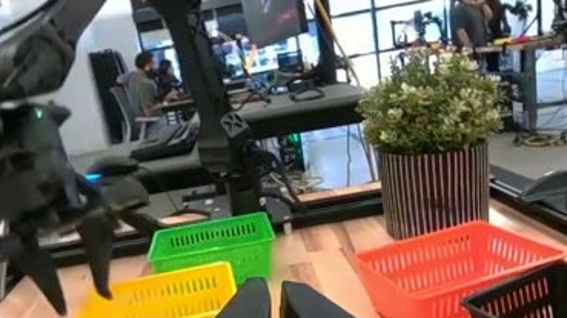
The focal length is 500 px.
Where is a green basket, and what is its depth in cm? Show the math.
Pixel: (237, 251)
Edges: (150, 263), (271, 244)
Span in the image = √((271 - 150)² + (263 - 244)²) = 122 px
Physical span ≈ 14.2 cm
Distance = focal length × physical span / span in the image = 500 × 14.2 / 122 = 58.2 cm
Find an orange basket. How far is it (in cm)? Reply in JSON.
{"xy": [424, 271], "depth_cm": 49.7}
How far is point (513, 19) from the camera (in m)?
3.84
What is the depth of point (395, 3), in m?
3.96
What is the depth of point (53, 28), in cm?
49.6
